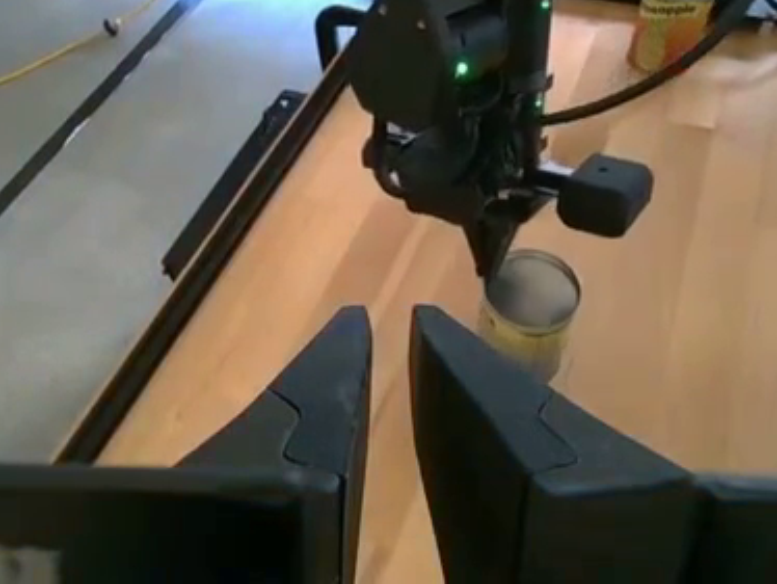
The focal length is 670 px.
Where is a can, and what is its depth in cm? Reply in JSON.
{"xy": [530, 294], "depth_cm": 46.8}
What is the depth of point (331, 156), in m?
0.715
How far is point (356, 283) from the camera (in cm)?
61.0
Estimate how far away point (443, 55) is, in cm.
32.4
